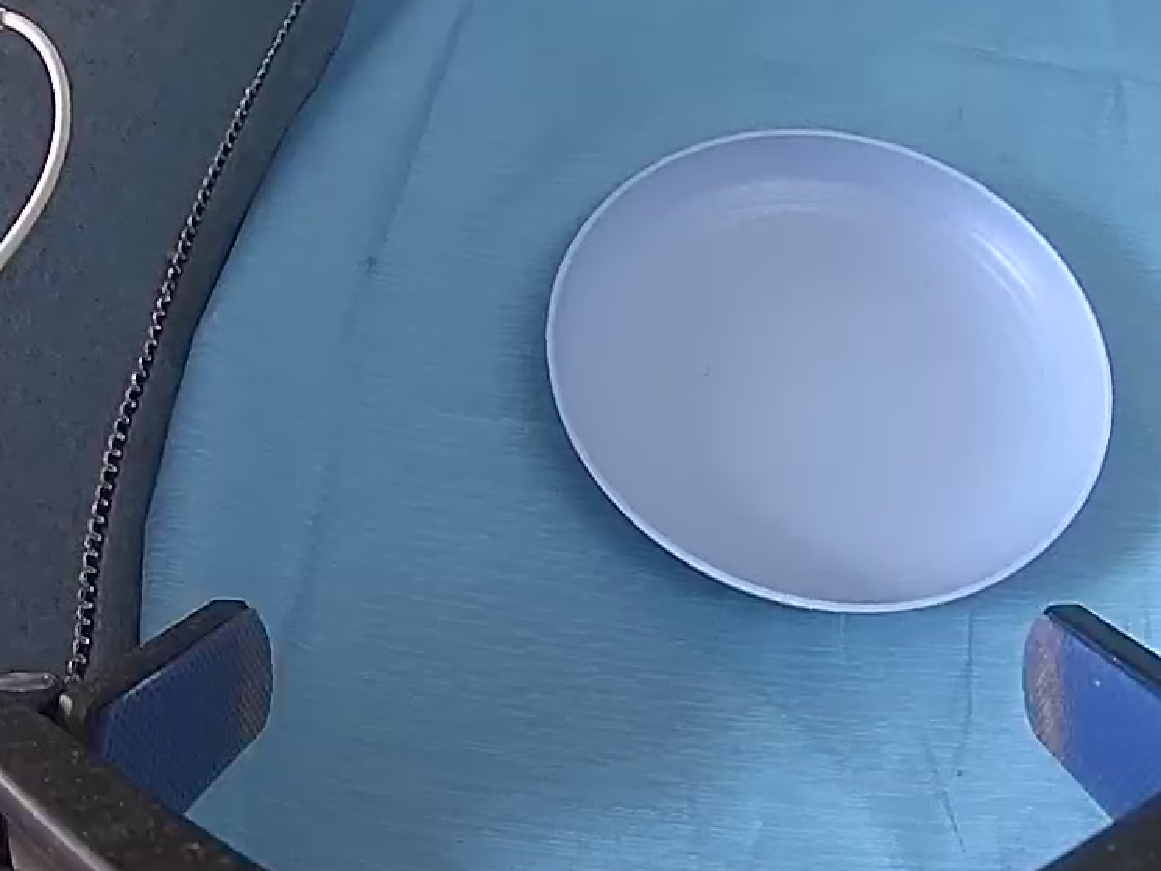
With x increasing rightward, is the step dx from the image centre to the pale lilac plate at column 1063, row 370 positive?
yes

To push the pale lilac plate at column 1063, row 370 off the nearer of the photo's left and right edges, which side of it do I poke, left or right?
left

